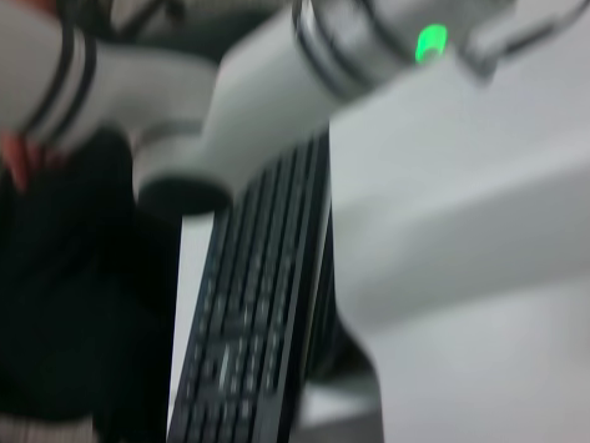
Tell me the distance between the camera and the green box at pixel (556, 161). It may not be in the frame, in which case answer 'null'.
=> null
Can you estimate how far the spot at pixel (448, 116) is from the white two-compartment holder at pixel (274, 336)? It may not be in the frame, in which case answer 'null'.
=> null
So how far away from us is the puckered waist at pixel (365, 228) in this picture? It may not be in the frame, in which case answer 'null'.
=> null
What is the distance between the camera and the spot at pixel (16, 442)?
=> 159.8 cm
